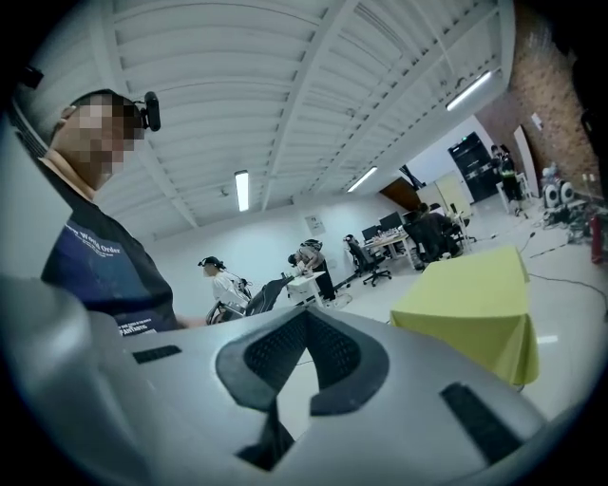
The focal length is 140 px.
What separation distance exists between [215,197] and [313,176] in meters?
2.301

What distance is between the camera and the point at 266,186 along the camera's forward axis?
2.809 meters

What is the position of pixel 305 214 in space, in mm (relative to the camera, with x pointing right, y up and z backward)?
(-2, 743, -3995)

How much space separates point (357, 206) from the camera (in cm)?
484.2

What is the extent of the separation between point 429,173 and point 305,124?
6814mm

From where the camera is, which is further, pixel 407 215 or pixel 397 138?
pixel 397 138

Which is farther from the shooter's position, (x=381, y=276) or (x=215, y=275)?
(x=381, y=276)

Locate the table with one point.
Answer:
(475, 305)

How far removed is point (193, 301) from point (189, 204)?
2072 millimetres

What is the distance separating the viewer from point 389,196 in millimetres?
5788

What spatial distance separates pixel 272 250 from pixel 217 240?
53.06 inches

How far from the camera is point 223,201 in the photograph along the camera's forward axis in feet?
9.270

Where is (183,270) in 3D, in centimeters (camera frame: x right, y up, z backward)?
(-275.3, -67.3, -265.1)

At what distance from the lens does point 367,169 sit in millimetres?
3873

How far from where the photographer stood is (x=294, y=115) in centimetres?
137.0

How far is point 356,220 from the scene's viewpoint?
15.157 feet

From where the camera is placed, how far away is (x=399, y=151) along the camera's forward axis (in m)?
3.248

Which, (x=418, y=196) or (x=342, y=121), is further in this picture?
(x=418, y=196)
